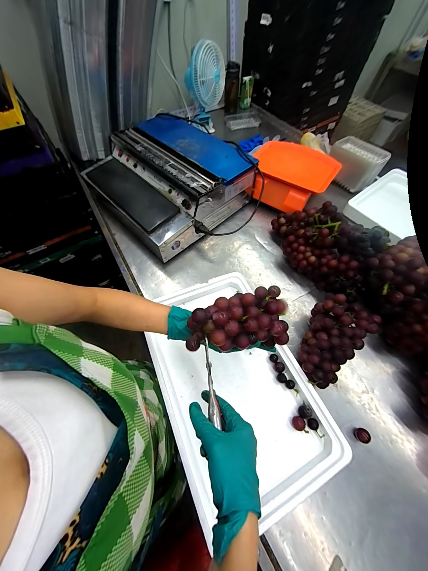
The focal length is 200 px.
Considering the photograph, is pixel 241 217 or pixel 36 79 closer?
pixel 241 217

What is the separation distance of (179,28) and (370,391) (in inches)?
69.67

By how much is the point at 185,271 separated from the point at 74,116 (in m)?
0.797

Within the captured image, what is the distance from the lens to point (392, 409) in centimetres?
47.9

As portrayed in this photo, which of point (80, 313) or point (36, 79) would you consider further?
point (36, 79)

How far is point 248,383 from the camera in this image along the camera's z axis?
1.542 feet

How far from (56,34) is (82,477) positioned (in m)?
1.203

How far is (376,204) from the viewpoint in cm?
85.0

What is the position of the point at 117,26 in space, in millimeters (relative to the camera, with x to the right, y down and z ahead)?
(-326, -879, 670)

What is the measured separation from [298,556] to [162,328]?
496 millimetres

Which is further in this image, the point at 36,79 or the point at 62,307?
the point at 36,79

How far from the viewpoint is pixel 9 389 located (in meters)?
0.137

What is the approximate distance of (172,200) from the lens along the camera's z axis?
657mm

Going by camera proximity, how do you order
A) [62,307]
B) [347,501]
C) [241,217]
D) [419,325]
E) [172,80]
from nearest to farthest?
[62,307], [347,501], [419,325], [241,217], [172,80]

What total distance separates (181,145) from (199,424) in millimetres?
837

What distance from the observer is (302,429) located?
16.63 inches

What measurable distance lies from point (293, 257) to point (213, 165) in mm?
413

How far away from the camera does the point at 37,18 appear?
0.858 m

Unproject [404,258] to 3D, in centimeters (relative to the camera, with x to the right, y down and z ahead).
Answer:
(44.4, -6.3, 46.0)

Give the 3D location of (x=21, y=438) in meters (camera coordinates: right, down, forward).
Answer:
(-0.132, 0.105, 0.135)

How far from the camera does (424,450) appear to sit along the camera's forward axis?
0.448 metres

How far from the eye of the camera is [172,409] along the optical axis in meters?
0.394

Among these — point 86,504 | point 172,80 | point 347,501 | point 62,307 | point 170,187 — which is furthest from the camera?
point 172,80
